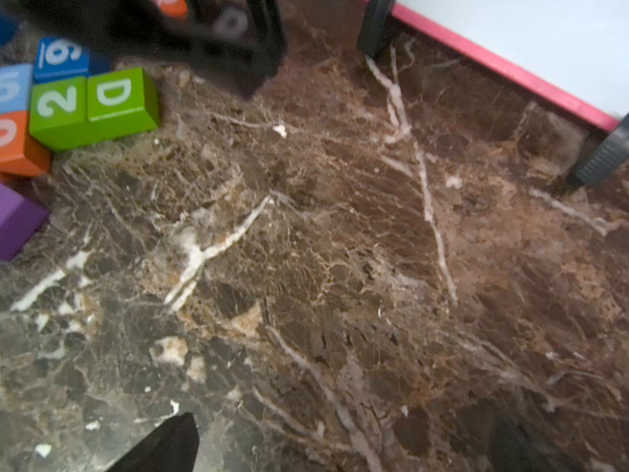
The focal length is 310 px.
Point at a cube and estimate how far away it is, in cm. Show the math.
Location: (2, 150)
Endpoints: (3, 114), (6, 174)
Size in pixels = √((6 - 3)² + (174 - 114)²) = 60 px
Real size ≈ 3.1 cm
Distance from the camera = focal length × real size / size in pixels = 310 × 3.1 / 60 = 16.0 cm
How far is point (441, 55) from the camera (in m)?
0.19
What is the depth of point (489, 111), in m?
0.18
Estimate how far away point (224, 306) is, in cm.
14.5
